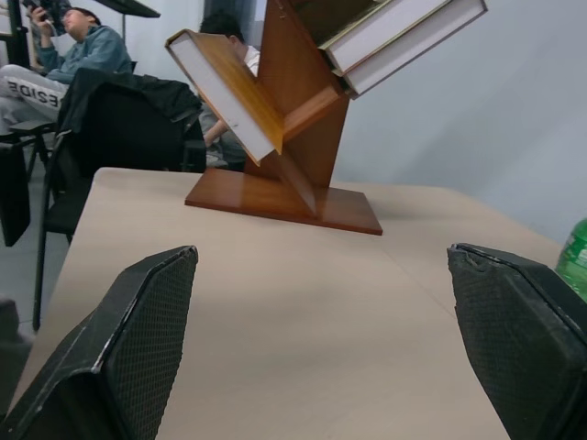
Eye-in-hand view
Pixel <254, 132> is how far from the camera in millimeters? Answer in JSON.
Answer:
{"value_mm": 454}
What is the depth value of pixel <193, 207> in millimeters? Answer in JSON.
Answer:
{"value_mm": 558}
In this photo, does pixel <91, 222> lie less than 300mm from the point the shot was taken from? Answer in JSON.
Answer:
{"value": false}
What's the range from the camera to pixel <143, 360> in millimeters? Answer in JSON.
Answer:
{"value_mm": 68}
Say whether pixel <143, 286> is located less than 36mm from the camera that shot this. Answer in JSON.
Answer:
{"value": false}
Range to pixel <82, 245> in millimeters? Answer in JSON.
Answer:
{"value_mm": 421}
